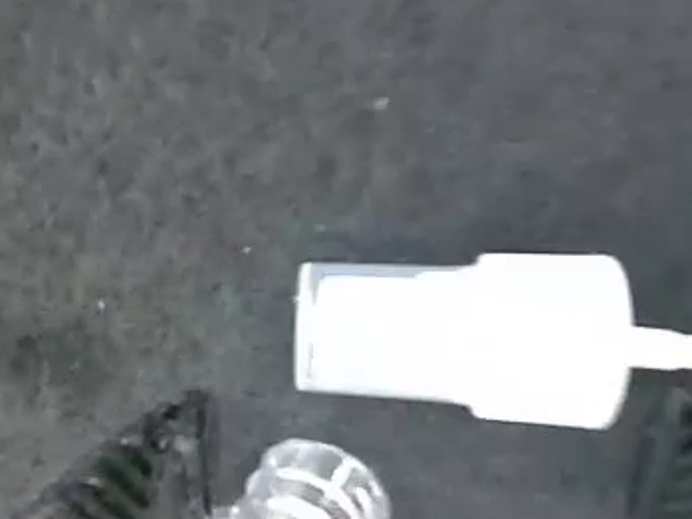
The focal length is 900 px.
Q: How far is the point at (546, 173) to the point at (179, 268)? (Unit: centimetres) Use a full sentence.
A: The point at (546, 173) and the point at (179, 268) sit about 5.3 centimetres from each other.
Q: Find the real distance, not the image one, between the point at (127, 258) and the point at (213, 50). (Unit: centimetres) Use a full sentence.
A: The direct distance between the point at (127, 258) and the point at (213, 50) works out to 3.2 centimetres.
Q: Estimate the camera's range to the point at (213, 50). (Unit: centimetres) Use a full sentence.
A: The camera depth at the point at (213, 50) is 11.7 centimetres.
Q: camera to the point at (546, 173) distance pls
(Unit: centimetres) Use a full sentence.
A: Seen from the camera, the point at (546, 173) lies at a depth of 12.5 centimetres.
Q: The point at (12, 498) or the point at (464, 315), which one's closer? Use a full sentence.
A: For the point at (464, 315) versus the point at (12, 498), closer to the camera is the point at (464, 315).
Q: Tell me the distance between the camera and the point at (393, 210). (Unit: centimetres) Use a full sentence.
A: The point at (393, 210) has a depth from the camera of 12.6 centimetres.
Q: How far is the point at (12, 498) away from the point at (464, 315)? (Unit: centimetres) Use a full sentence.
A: Measured in 3D, the distance from the point at (12, 498) to the point at (464, 315) is 7.9 centimetres.
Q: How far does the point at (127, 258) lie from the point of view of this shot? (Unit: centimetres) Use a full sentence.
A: The distance from the camera to the point at (127, 258) comes out to 12.7 centimetres.
